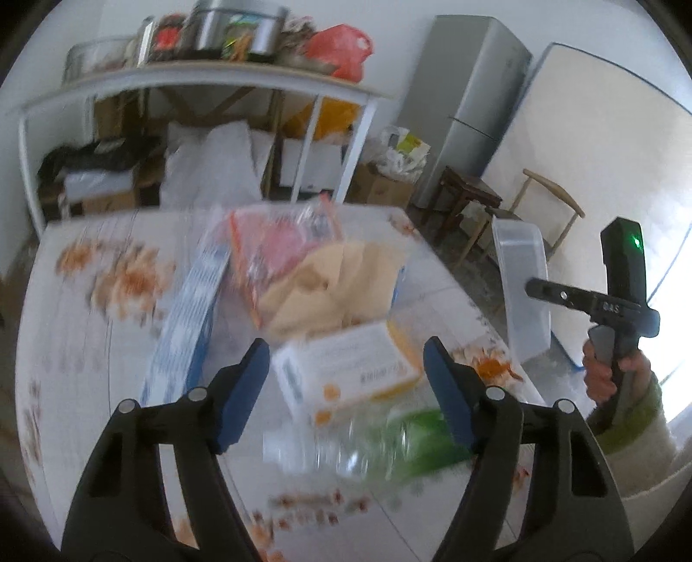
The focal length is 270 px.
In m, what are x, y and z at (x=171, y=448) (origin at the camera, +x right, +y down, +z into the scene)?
(-0.142, 0.140, 0.145)

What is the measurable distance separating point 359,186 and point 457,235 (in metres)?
0.823

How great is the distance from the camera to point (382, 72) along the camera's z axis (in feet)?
5.305

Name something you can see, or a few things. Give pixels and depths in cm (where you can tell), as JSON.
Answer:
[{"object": "green label", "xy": [431, 445], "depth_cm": 15.3}, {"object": "counter", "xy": [87, 329]}, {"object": "crumpled tan paper bag", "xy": [337, 281], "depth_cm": 27.9}]

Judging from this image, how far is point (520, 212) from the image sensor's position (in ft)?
4.695

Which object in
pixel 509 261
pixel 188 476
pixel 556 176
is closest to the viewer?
pixel 188 476

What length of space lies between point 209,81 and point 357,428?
28.30 inches

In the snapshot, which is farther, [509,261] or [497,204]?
[497,204]

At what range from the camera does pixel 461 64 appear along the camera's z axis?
1259 millimetres

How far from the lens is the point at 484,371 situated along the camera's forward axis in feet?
0.982

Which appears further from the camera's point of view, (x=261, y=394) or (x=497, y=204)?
(x=497, y=204)

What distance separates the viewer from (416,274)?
1.377 feet

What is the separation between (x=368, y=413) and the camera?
0.748ft

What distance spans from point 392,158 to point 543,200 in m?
0.989

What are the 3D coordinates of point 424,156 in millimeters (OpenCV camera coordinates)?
(526, -809, 1625)

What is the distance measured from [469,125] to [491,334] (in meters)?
1.731

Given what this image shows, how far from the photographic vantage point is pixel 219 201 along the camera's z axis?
42.77 inches

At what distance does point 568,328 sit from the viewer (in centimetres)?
116.7
